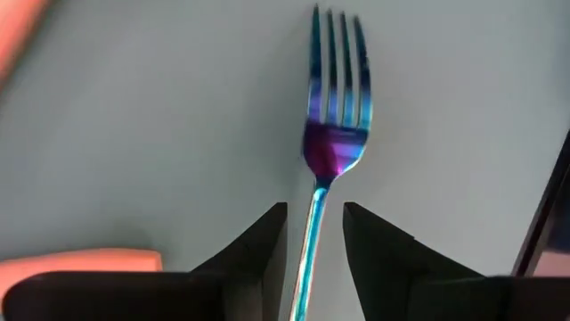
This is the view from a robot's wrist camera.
[INFO] TCP approach offset of the glossy iridescent blue-purple fork: 1.4 centimetres
[INFO] gripper-frame up/down to the glossy iridescent blue-purple fork: 3.1 centimetres up
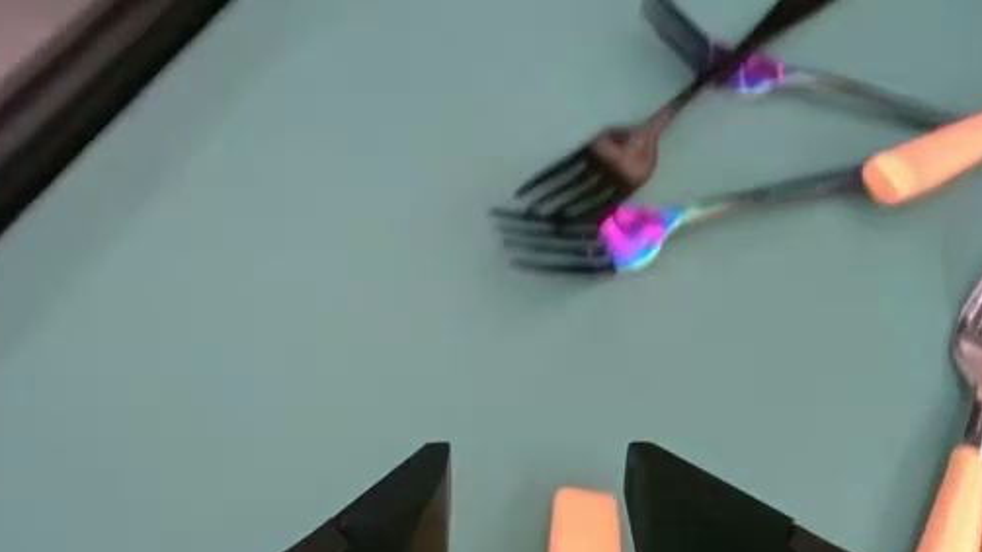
[INFO] TCP approach offset of the dark fork @ x=596, y=176: 12.9 centimetres
[INFO] gripper-frame up/down to the dark fork @ x=596, y=176: 4.0 centimetres up
